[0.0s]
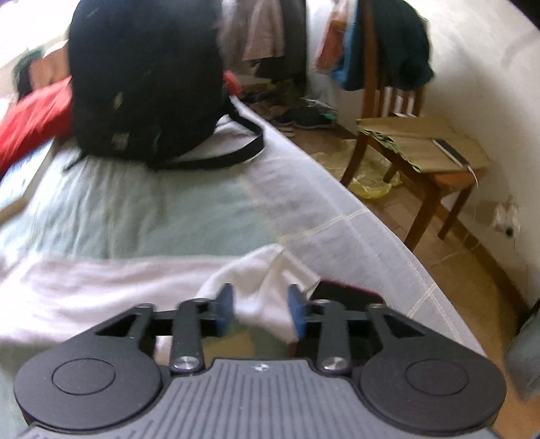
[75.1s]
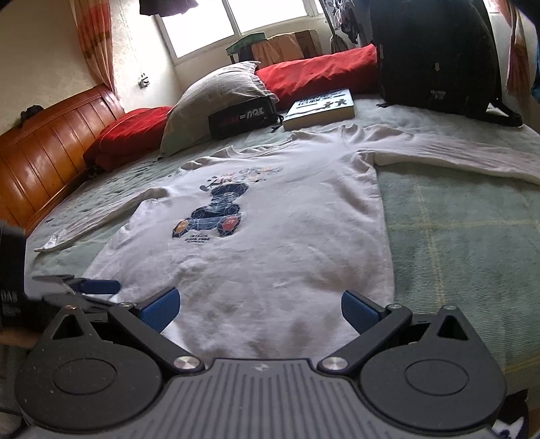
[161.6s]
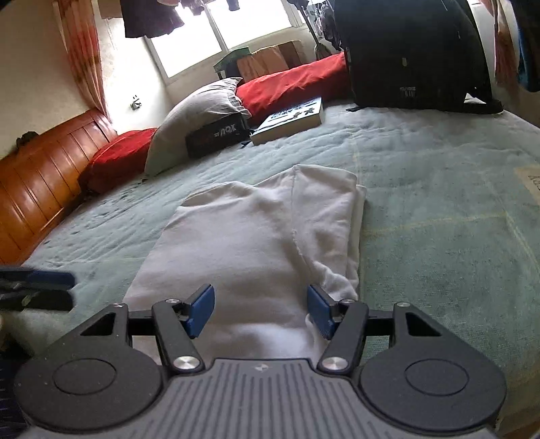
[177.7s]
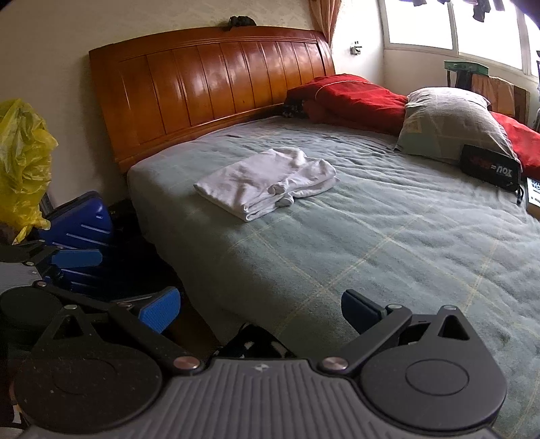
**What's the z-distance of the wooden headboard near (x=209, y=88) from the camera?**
around 102.3 centimeters

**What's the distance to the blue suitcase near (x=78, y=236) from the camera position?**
around 60.9 centimeters

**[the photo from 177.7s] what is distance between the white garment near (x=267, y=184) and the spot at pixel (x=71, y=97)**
around 97.5 centimeters

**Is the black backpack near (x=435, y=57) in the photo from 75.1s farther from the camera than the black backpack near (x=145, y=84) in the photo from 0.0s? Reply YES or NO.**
YES

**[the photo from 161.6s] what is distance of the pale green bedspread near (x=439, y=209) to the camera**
around 19.0 centimeters

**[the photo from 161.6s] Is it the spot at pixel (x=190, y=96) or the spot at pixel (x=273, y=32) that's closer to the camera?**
the spot at pixel (x=190, y=96)

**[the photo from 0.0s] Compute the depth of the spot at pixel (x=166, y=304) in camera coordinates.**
around 21.6 centimeters

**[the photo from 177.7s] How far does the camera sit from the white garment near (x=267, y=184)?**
around 49.1 centimeters

